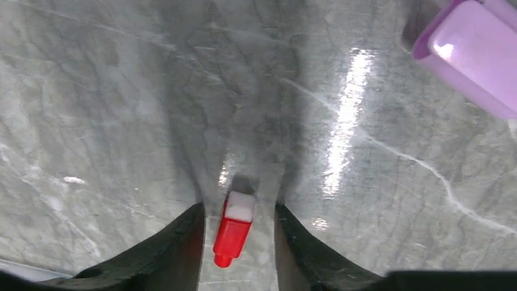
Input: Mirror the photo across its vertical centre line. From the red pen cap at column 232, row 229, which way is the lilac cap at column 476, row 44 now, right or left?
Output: left
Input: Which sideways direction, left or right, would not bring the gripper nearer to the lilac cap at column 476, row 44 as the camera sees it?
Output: left
